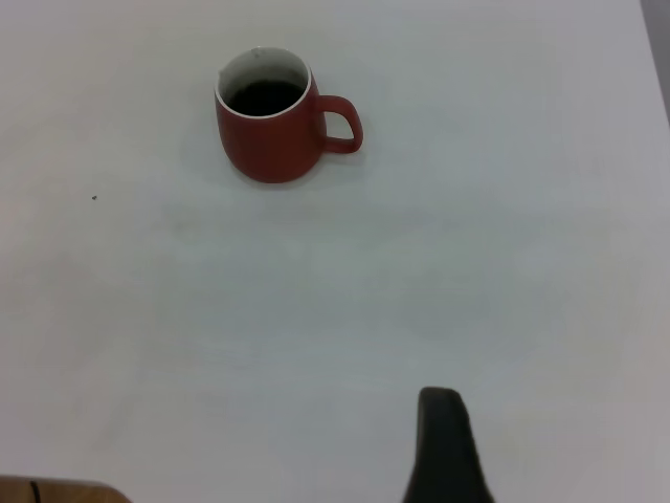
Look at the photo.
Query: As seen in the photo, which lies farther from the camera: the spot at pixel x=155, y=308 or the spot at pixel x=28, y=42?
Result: spot at pixel x=28, y=42
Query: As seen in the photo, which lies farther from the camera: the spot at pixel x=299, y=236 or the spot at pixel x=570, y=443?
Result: spot at pixel x=299, y=236
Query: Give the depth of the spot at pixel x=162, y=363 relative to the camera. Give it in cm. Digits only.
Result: 49.4
